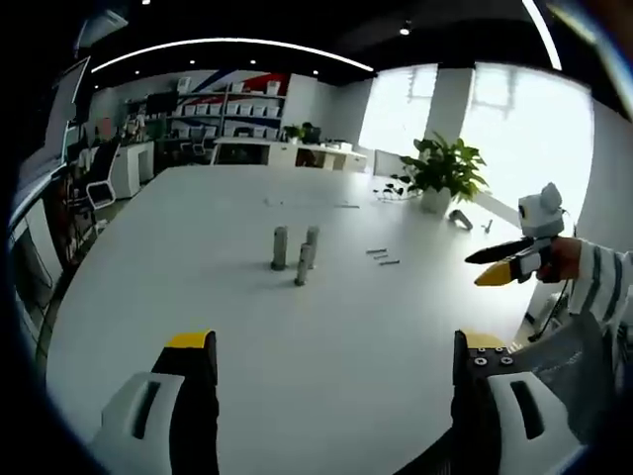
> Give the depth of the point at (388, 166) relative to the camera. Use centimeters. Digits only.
170
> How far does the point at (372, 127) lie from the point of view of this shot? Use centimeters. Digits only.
370
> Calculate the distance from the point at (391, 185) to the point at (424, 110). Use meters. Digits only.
2.84
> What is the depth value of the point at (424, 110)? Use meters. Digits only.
2.58
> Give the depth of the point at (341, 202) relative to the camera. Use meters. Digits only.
0.67
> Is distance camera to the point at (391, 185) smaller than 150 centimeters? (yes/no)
Yes.
